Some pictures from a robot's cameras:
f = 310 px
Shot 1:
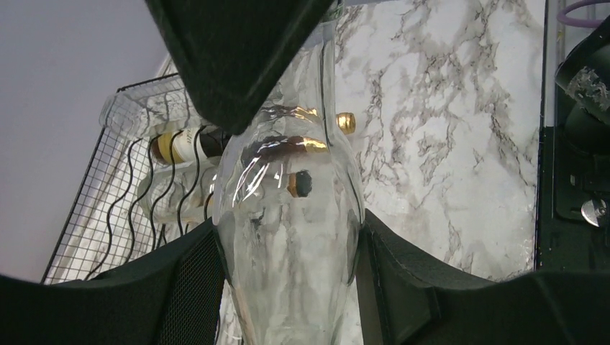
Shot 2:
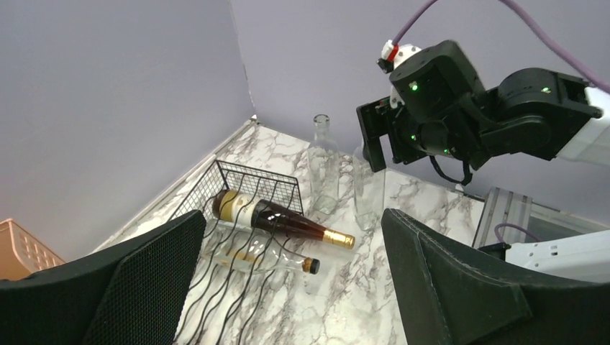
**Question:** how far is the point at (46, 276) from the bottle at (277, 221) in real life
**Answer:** 59.4 cm

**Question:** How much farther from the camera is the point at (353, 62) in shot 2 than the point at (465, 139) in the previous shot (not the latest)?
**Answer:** 36.0 cm

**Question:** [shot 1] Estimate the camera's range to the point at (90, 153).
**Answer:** 61.8 cm

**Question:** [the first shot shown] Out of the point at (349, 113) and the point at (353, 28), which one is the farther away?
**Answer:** The point at (353, 28)

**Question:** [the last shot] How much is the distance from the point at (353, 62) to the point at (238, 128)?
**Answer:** 45.1 cm

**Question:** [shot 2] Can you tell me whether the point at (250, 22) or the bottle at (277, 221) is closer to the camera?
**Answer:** The bottle at (277, 221)

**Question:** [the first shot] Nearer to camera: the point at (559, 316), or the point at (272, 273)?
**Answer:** The point at (559, 316)

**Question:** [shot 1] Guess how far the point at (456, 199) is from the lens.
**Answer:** 36.1 cm

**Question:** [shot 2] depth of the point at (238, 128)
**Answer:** 102.4 cm

